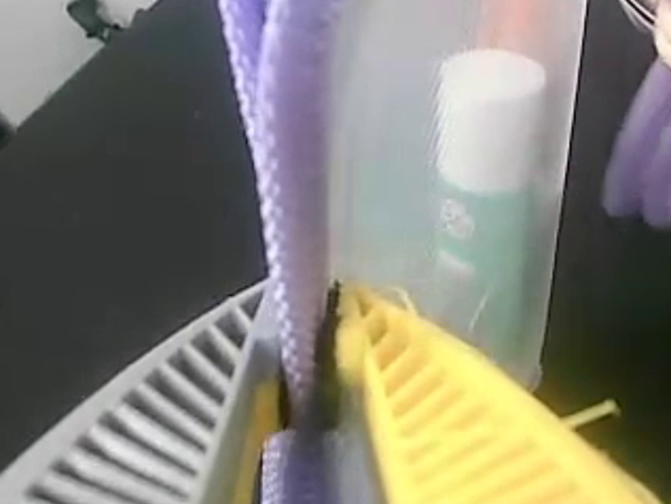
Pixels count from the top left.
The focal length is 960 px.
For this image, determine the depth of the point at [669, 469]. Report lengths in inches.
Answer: 10.0
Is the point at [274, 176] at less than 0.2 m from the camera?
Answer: yes
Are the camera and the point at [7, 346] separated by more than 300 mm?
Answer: yes
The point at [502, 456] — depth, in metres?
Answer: 0.096
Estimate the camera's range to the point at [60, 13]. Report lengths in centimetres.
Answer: 171.0
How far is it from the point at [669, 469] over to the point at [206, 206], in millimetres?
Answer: 216
